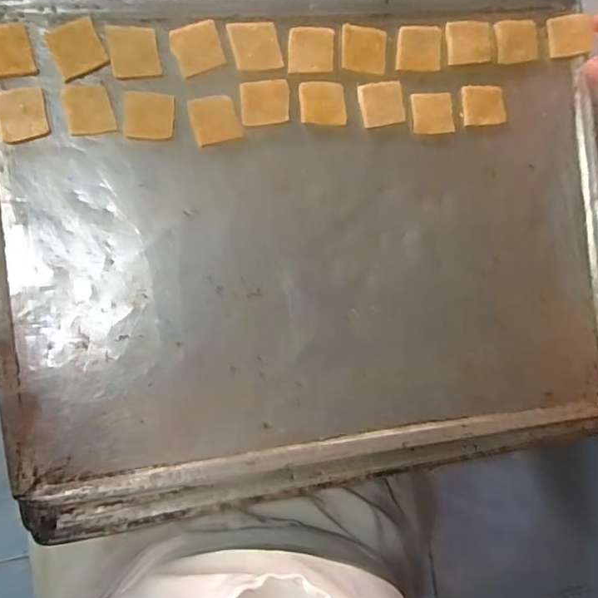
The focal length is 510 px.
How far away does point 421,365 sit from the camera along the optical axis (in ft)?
1.282

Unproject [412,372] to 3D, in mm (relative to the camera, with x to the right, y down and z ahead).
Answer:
(85, 56, 389)

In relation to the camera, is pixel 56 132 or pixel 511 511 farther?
pixel 511 511

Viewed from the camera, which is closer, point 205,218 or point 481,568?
point 205,218

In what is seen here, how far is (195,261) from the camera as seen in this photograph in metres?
0.358

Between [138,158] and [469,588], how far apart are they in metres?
1.443

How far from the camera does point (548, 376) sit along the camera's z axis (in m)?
0.416

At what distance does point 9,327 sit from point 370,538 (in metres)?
0.372

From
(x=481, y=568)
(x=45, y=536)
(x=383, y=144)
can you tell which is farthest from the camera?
(x=481, y=568)

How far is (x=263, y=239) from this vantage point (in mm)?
371

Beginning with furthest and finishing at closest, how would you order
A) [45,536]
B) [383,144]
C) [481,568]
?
[481,568] → [383,144] → [45,536]

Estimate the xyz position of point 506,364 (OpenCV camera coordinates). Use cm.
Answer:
(15.9, 5.2, 40.6)

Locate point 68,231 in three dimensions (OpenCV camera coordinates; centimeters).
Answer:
(-15.8, -4.6, 34.6)

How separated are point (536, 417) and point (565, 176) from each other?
0.630 ft

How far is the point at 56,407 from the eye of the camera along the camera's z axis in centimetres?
32.9

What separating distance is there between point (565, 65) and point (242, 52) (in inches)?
10.19

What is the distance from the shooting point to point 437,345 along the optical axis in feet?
1.297

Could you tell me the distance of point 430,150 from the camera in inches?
16.06

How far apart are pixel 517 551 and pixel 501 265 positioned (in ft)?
4.161

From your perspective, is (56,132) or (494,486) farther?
(494,486)

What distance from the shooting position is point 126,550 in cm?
43.3

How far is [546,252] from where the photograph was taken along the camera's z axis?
424mm

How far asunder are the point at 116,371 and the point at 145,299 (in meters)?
0.053
